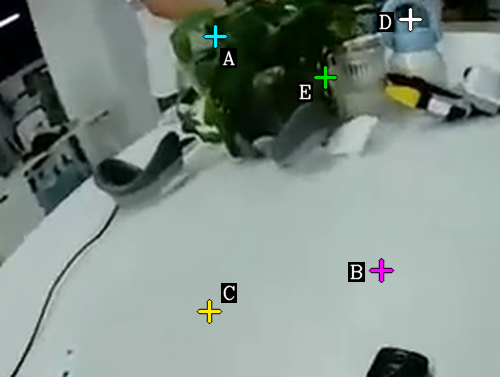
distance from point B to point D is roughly five hundred thirty millimetres
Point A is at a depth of five hundred ninety-seven millimetres.
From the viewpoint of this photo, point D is six hundred thirty-four millimetres away.
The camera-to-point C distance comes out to three hundred fifty-five millimetres.
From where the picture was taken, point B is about three hundred seventeen millimetres away.
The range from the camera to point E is six hundred sixteen millimetres.
